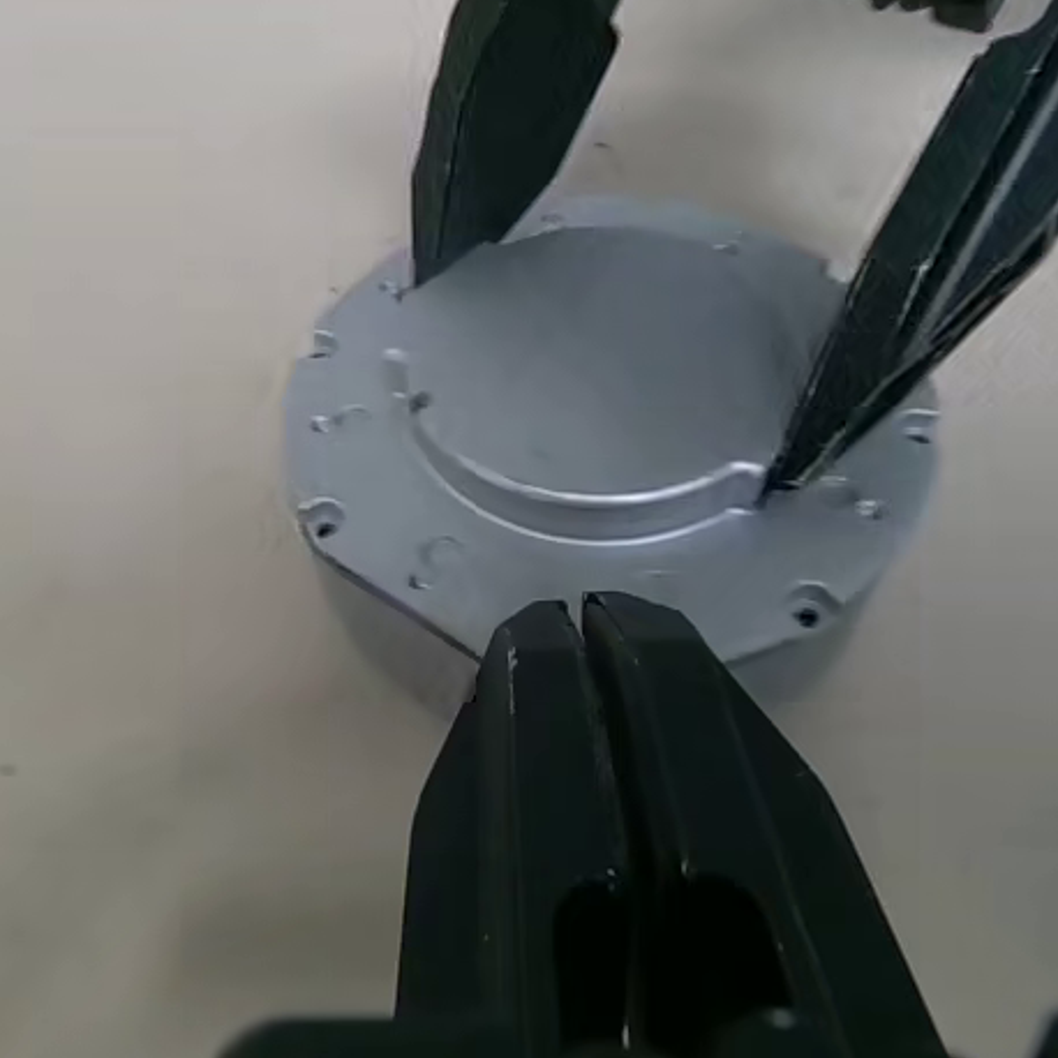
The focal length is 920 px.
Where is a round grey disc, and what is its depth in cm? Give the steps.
Pixel: (550, 423)
Opposite edges: (287, 417), (931, 435)
Apparent span = sqrt((931 - 287)^2 + (435 - 417)^2) = 644 px
Real span ≈ 8.9 cm
Distance = focal length * real span / apparent span = 920 * 8.9 / 644 = 12.7 cm
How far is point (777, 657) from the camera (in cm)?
13.3
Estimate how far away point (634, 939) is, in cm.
6.0
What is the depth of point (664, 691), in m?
0.072
